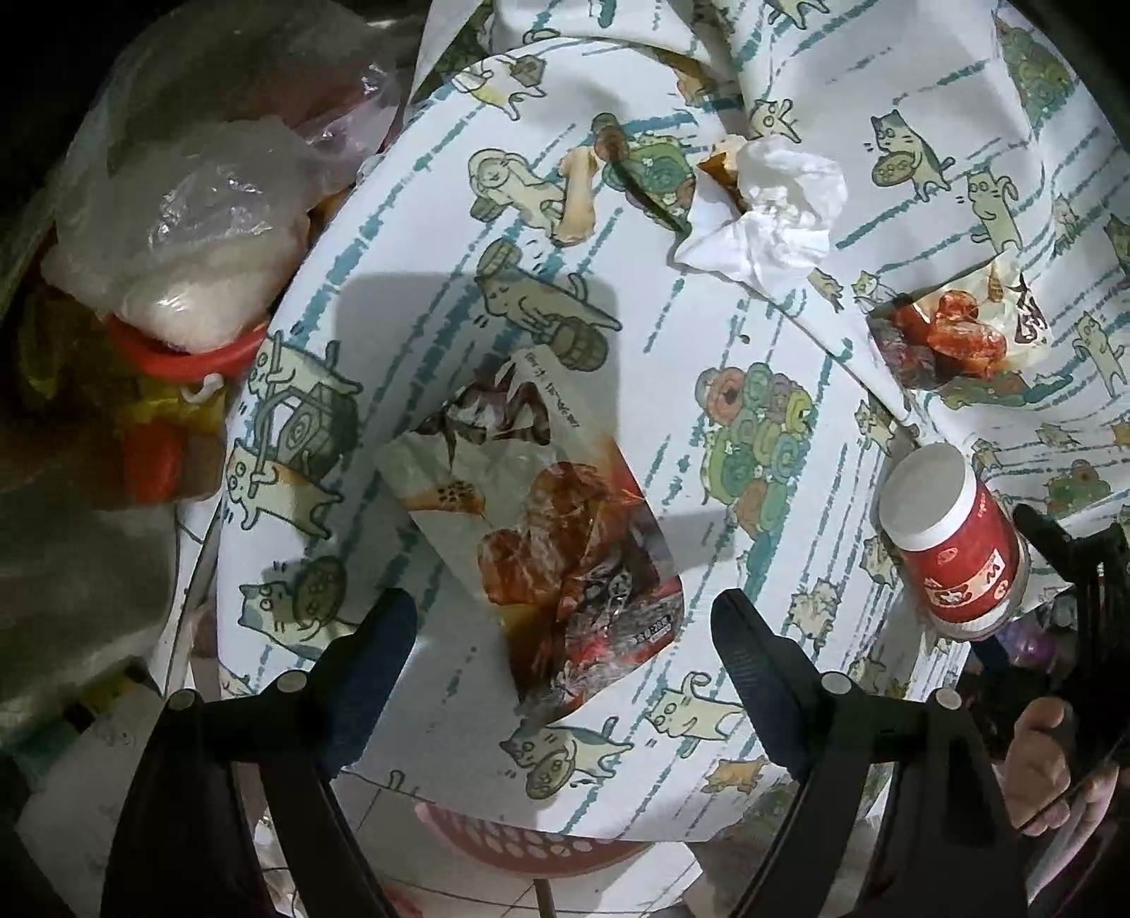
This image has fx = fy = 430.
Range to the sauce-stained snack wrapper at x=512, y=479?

4.9 inches

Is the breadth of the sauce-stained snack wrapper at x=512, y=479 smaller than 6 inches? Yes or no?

Yes

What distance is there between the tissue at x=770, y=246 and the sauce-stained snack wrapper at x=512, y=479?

5.3 inches

